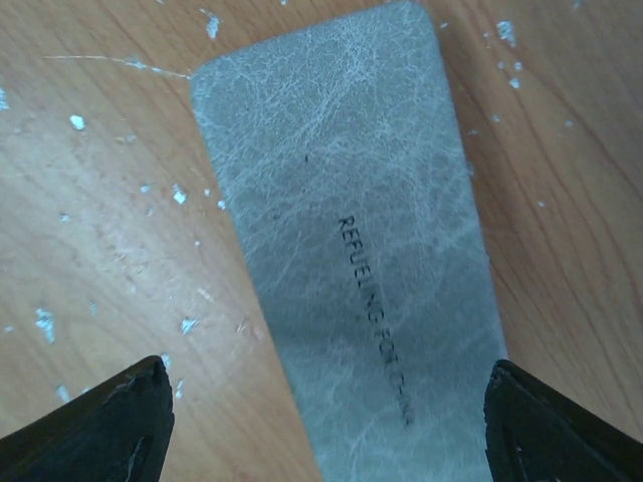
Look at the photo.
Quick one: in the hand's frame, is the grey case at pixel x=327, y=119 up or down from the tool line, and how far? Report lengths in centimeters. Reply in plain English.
In the gripper's own frame, the vertical correction needed to align with the grey case at pixel x=327, y=119 is 5.4 cm up.
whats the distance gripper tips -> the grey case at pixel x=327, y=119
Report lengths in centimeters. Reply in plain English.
The gap from the gripper tips to the grey case at pixel x=327, y=119 is around 6.3 cm.
